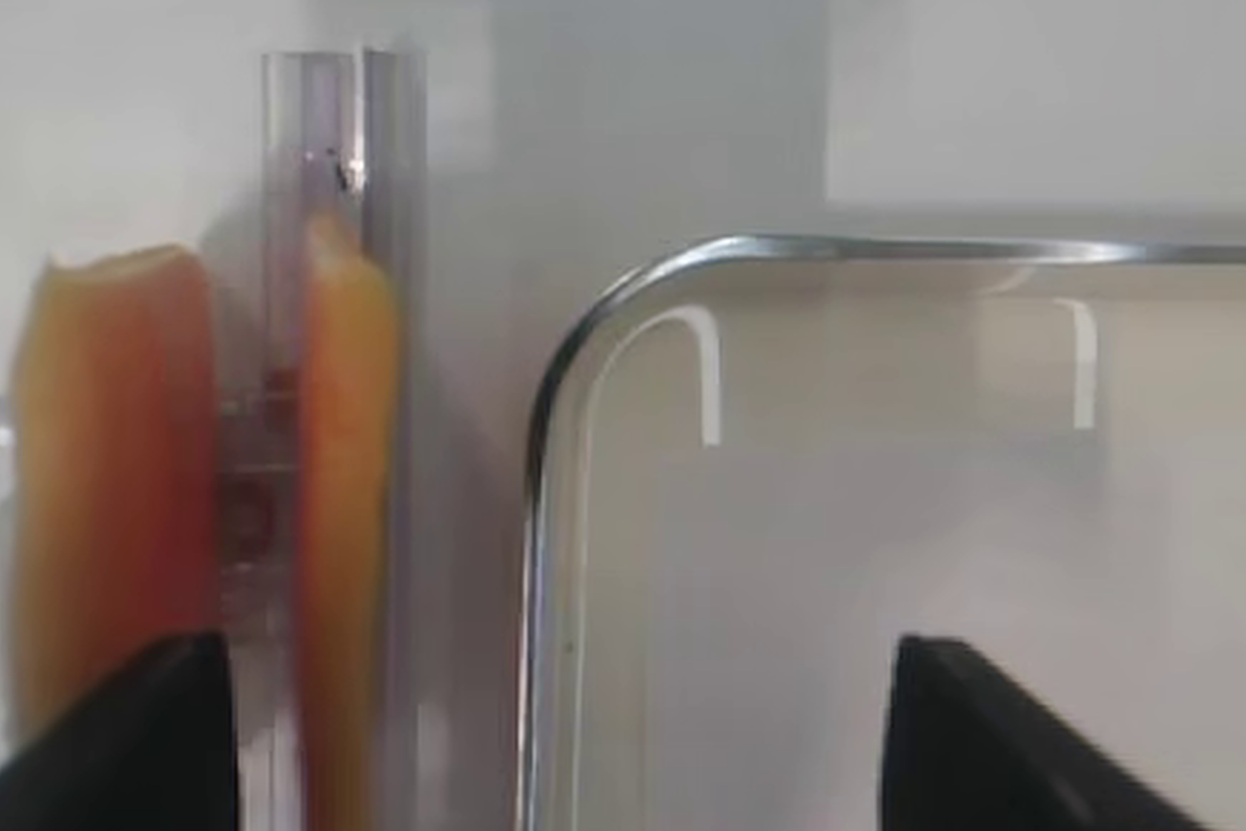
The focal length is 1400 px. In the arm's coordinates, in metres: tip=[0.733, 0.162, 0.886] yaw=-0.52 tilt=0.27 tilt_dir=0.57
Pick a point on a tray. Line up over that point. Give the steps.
Tray: pixel (1164, 474)
Where the gripper would land: (475, 470)
Error right in the picture ≈ 0.111 m
Error up in the picture ≈ -0.005 m
Picture right, in the arm's axes = (cos(yaw), sin(yaw)) = (cos(-0.52), sin(-0.52)) = (0.868, -0.497)
Picture up, in the arm's axes = (-sin(yaw), cos(yaw)) = (0.497, 0.868)
Move = error right × picture right + error up × picture up = 0.111 × (0.868, -0.497) + (-0.005) × (0.497, 0.868) = (0.094, -0.060) m
Goal = tip + move = (0.733, 0.162) + (0.094, -0.060) = (0.827, 0.102) m
Length of the move = √(0.094² + (-0.060)²) = 0.112 m
Lined up already (within 0.02 m)? 0.112 ≥ 0.02, so no
